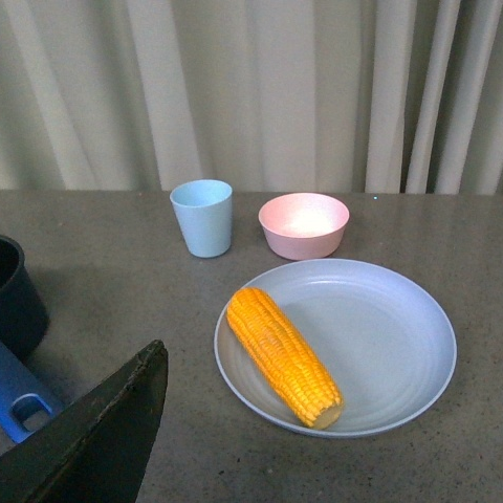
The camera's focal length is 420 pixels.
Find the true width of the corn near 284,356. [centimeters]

My estimate is 5 cm.

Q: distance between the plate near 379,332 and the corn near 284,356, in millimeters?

Roughly 126 mm.

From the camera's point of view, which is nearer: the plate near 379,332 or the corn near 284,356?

The corn.

